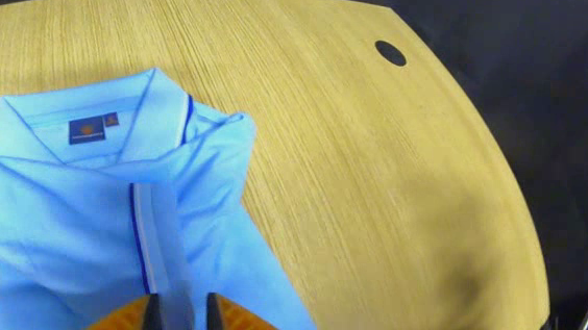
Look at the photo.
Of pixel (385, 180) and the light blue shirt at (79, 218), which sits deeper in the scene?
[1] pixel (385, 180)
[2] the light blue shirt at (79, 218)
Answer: [1] pixel (385, 180)
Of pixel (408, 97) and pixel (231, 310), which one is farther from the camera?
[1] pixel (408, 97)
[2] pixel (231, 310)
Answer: [1] pixel (408, 97)
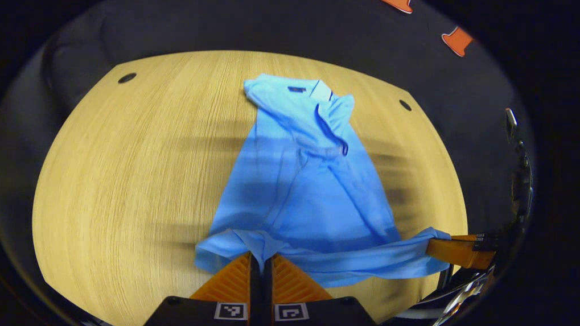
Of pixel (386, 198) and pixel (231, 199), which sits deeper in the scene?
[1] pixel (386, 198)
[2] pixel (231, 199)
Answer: [1] pixel (386, 198)
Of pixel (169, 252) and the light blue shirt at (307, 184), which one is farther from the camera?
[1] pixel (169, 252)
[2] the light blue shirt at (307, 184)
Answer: [2] the light blue shirt at (307, 184)
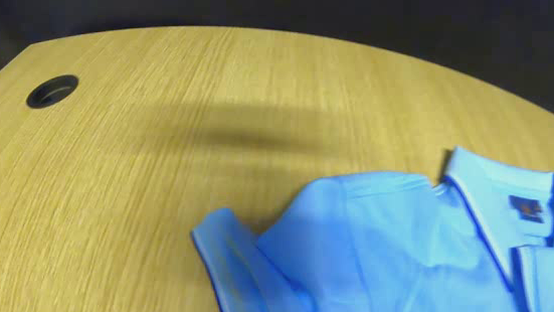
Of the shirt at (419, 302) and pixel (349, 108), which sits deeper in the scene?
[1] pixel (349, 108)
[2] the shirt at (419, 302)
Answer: [1] pixel (349, 108)
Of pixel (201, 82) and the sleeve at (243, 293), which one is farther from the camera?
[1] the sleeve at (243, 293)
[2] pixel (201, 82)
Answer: [2] pixel (201, 82)
